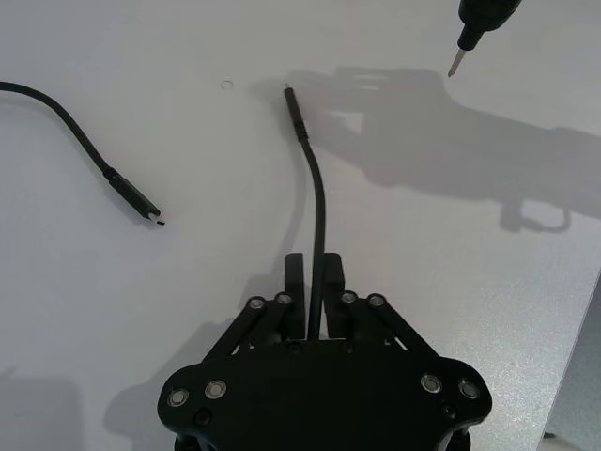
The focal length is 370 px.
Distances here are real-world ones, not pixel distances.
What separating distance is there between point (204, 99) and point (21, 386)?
0.590 ft

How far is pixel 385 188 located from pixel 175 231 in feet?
0.40

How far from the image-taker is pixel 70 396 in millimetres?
151

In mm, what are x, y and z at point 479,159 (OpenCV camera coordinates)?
(116, -44, 238)

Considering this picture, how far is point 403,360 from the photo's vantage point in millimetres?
107

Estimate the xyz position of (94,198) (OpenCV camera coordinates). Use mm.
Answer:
(-110, -15, 196)

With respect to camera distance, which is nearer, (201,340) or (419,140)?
(201,340)

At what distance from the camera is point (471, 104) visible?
10.31 inches

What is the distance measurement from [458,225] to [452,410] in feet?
0.45

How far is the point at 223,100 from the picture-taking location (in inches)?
9.43

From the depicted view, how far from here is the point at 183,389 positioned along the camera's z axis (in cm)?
10.0

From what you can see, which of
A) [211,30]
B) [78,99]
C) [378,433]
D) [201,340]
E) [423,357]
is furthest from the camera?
[211,30]

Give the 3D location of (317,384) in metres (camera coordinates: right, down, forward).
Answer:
(0.005, 0.043, 0.100)

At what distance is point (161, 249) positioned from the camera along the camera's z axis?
0.19 metres

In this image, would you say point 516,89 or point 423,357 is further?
point 516,89

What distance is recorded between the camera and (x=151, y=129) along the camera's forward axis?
0.726ft

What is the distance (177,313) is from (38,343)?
5.9cm

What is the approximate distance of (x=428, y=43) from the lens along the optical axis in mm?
291

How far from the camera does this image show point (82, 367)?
6.15 inches

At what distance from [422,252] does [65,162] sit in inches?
8.05

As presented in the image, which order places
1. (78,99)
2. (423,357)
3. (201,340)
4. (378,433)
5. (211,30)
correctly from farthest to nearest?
(211,30)
(78,99)
(201,340)
(423,357)
(378,433)

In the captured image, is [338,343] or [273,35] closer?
[338,343]
